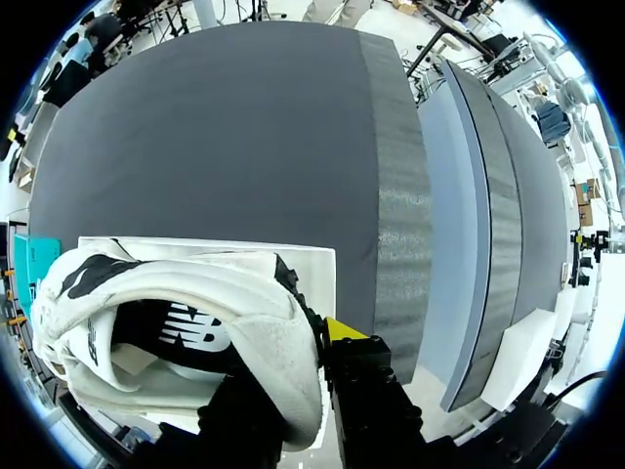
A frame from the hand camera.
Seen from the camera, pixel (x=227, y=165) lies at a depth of 322 mm.
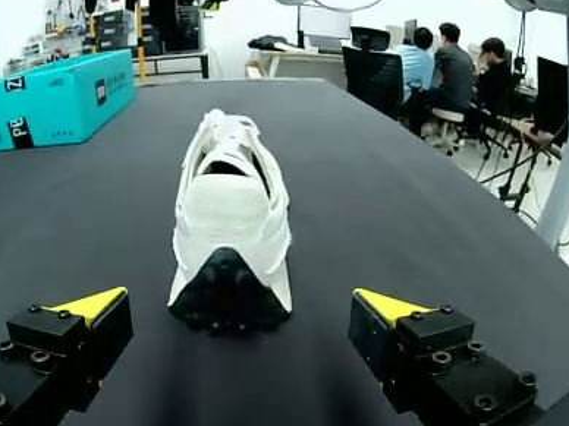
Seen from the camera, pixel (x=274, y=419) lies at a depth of 160 mm.
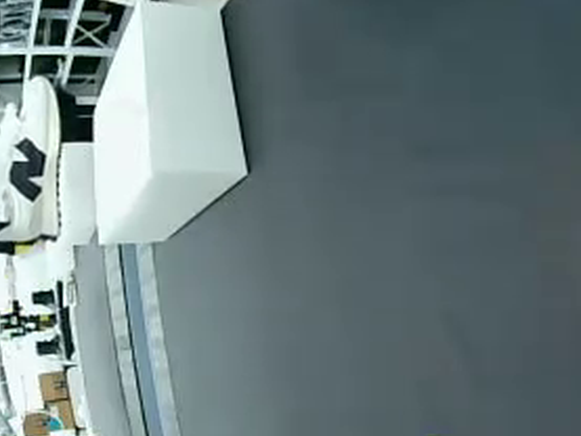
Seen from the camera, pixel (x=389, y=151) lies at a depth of 403 mm.
